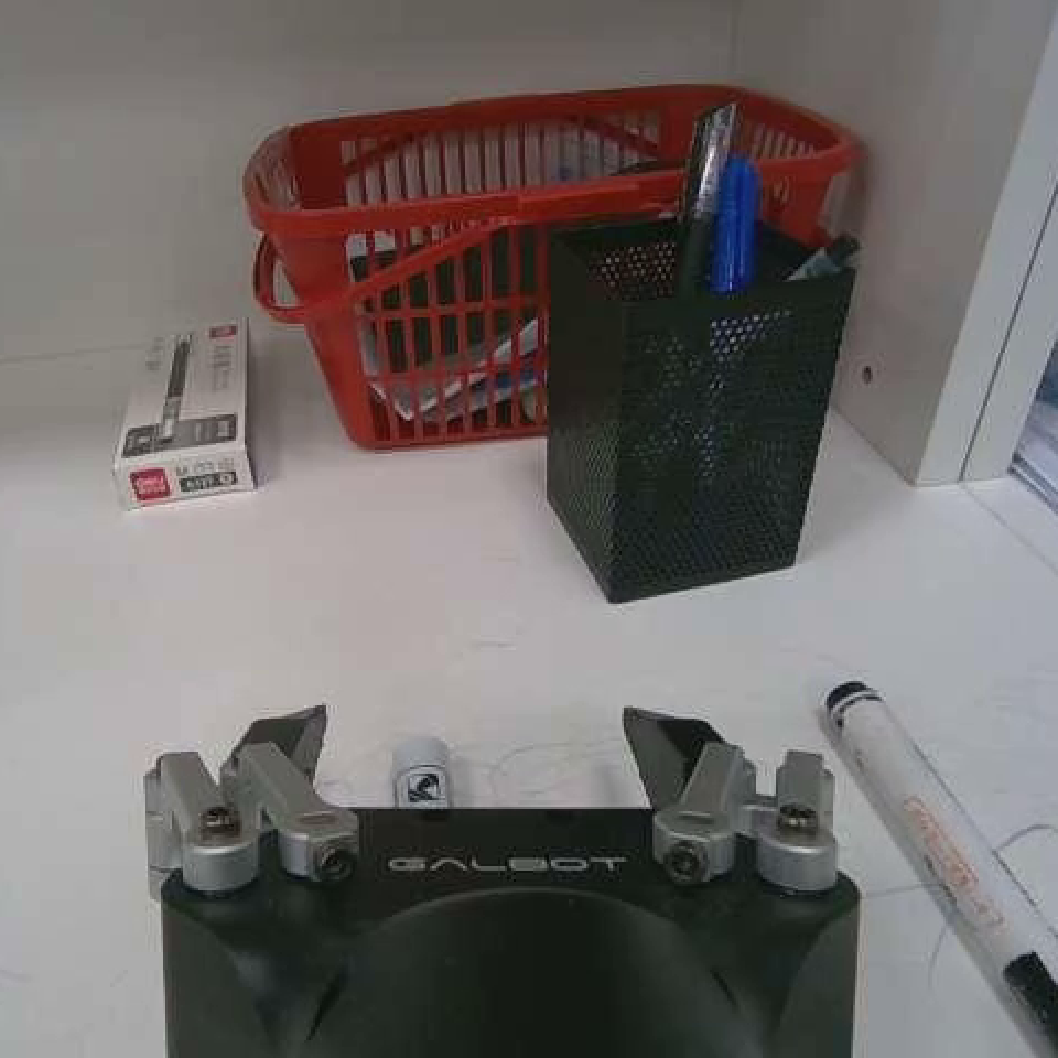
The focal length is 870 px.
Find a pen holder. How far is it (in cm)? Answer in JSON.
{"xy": [693, 408], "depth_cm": 26.7}
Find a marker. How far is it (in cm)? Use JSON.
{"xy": [964, 858], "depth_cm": 20.5}
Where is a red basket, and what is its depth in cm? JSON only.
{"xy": [488, 243], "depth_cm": 32.4}
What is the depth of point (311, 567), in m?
0.34
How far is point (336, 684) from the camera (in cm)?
28.6
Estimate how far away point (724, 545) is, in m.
0.30
